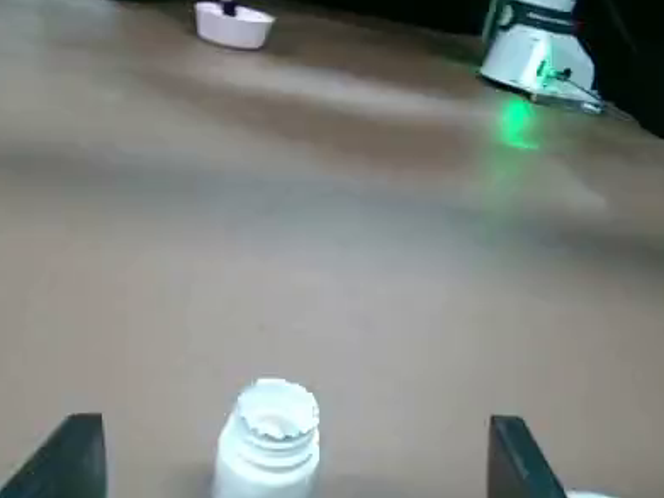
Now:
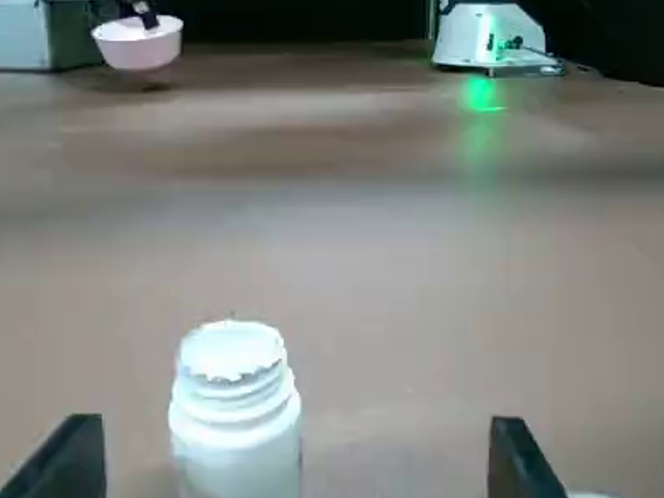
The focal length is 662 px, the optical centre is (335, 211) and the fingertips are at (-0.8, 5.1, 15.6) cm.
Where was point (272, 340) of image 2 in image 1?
[310, 408]
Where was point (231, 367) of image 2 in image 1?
[276, 426]
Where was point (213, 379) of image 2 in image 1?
[260, 434]
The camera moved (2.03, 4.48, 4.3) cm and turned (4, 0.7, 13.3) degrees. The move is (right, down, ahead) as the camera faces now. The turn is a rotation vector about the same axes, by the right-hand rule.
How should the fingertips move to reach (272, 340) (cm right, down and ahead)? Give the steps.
Same point in image 1: (310, 408)
Lens distortion: small
Corrected for the turn = (310, 408) rotated by (-4, -0.7, -13.3) degrees = (354, 461)
Shift in y = 461 - 340 = 121 px
Pixels from centre = 461 - 211 = 250 px
Depth = (focal length * move down - pixels from centre * move ahead) / shift = (662 * 4.48 - 250 * 4.3) / 121 = (2965.76 - 1075) / 121 = 1890.76 / 121 = 15.6 cm
Right of the camera = (x - centre x) * depth / focal length = (272 - 335) * 15.6 / 662 = -1.5 cm
Down from the camera = (y - centre y) * depth / focal length = (340 - 211) * 15.6 / 662 = 3.0 cm
From the fingertips = (right, down, depth) - fingertips = (-1.5, 3.0, 15.6) - (-0.8, 5.1, 15.6) = (-0.7, -2.1, 0.0) cm
Between the fingers? no
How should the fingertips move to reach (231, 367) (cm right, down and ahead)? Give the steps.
Same point in image 1: (276, 426)
Lens distortion: small
Corrected for the turn = (276, 426) rotated by (-4, -0.7, -13.3) degrees = (324, 487)
Shift in y = 487 - 367 = 120 px
Pixels from centre = 487 - 211 = 276 px
Depth = (focal length * move down - pixels from centre * move ahead) / shift = (662 * 4.48 - 276 * 4.3) / 120 = (2965.76 - 1186.8) / 120 = 1778.96 / 120 = 14.8 cm
Right of the camera = (x - centre x) * depth / focal length = (231 - 335) * 14.8 / 662 = -2.3 cm
Down from the camera = (y - centre y) * depth / focal length = (367 - 211) * 14.8 / 662 = 3.5 cm
From the fingertips = (right, down, depth) - fingertips = (-2.3, 3.5, 14.8) - (-0.8, 5.1, 15.6) = (-1.5, -1.6, -0.8) cm
Between the fingers? maybe
